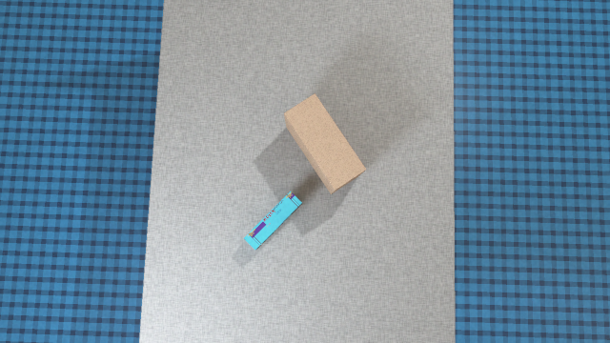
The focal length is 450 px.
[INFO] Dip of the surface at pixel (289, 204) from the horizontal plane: 1°
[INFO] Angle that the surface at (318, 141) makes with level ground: 0°
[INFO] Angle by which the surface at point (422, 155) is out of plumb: 90°
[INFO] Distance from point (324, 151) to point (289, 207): 0.174 m
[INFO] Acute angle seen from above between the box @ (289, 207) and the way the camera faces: 44°
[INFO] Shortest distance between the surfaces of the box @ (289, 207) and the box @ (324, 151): 0.076 m
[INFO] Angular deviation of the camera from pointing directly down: 7°
